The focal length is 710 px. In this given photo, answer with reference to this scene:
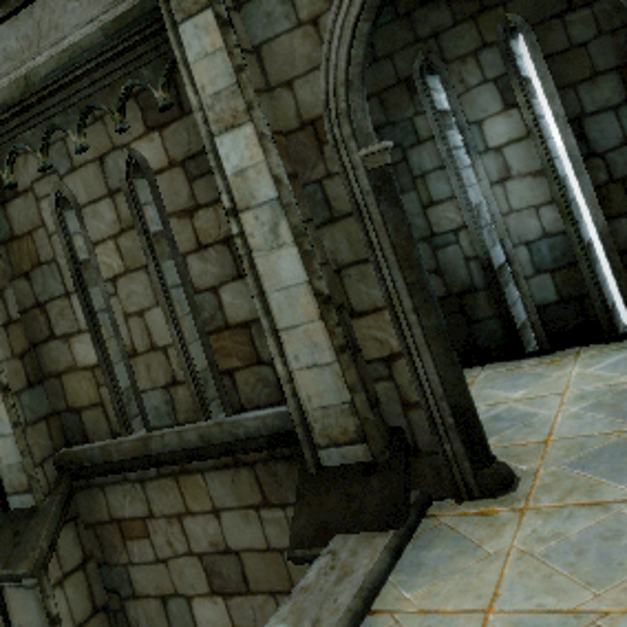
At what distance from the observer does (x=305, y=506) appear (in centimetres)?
546

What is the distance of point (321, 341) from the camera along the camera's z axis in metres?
5.30

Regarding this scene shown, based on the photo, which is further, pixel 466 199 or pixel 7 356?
pixel 466 199

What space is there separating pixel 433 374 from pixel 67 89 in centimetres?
403

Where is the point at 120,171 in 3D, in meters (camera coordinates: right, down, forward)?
(-1.77, -1.31, 6.21)

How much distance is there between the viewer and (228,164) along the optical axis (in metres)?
5.25

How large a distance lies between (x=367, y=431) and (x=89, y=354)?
3083mm

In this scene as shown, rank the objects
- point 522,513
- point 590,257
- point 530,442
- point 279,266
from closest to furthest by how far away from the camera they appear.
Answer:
point 522,513
point 279,266
point 530,442
point 590,257

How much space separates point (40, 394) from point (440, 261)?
15.2 ft

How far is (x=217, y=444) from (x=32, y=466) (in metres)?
2.09

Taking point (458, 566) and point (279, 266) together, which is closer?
point (458, 566)

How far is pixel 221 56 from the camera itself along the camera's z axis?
198 inches

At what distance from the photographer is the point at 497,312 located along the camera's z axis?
8.24 meters

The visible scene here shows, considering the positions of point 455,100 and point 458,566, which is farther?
point 455,100

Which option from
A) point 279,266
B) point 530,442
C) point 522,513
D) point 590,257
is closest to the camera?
point 522,513

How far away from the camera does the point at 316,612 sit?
4313 mm

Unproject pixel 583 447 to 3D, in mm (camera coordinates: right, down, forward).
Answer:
(1918, 903, 5531)

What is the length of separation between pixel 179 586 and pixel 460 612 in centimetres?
373

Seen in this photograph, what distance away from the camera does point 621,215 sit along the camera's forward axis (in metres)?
7.43

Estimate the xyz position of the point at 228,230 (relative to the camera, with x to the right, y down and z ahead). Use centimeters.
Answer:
(-73, -72, 588)

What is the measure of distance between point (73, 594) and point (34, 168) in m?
4.15

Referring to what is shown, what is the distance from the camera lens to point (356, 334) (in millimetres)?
5373

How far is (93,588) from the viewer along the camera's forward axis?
7.41m
